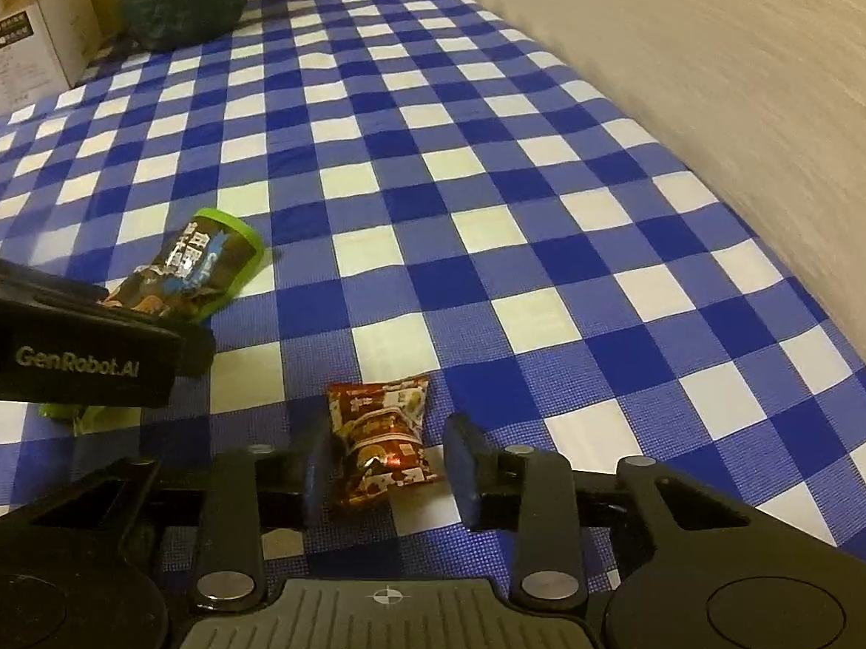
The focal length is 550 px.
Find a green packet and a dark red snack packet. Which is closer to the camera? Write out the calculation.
Green packet: pixel (205, 264), depth: about 21.4 cm
Dark red snack packet: pixel (373, 417), depth: about 14.6 cm
Comparison: 14.6 < 21.4
Answer: dark red snack packet
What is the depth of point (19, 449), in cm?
17.5
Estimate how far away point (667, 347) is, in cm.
19.1
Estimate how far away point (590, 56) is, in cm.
34.6
